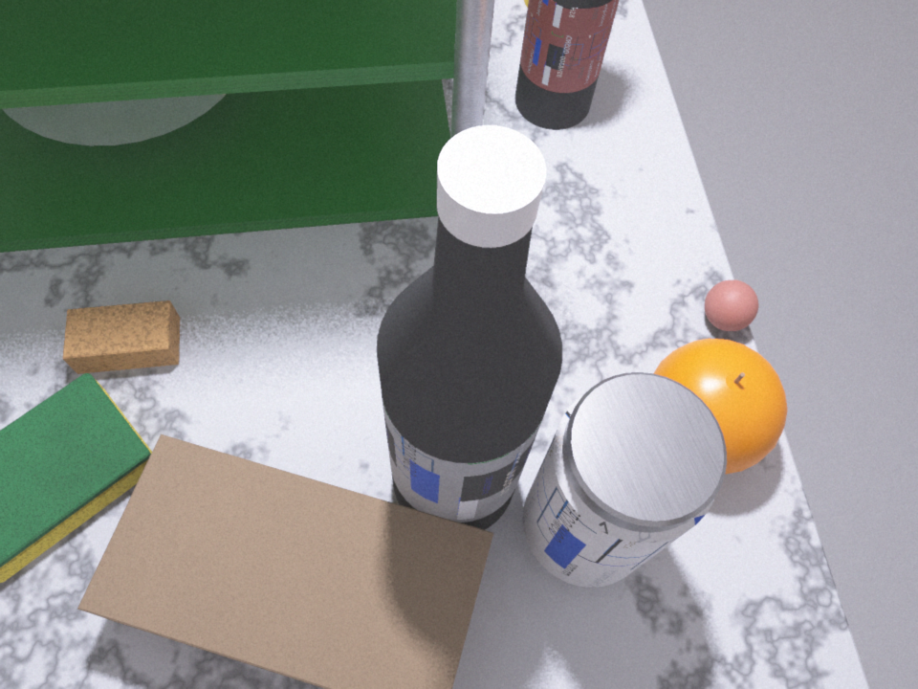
(1) Pixel 421,211: less than 400 millimetres from camera? Format: JSON
Solution: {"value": false}
(2) What is the depth value of the jar at 622,478? I need it in millimetres. Format: JSON
Solution: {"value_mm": 340}
(3) What's the camera depth reading for the box at 121,337? I need it in millimetres. Format: JSON
Solution: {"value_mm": 495}
(4) Is it the ball at 731,305 or the bottle at 470,338 that's farther from the camera? Format: JSON
Solution: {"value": "ball"}
(5) The ball at 731,305 to the box at 121,337, how far? I need it in millimetres. Format: JSON
Solution: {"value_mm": 387}
(6) I'd like to know the distance between the jar at 622,478 and the bottle at 470,338. I need it in millimetres. Format: JSON
Solution: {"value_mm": 110}
(7) Which of pixel 605,165 and pixel 491,292 is at the greater distance from the camera? Format: JSON
Solution: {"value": "pixel 605,165"}
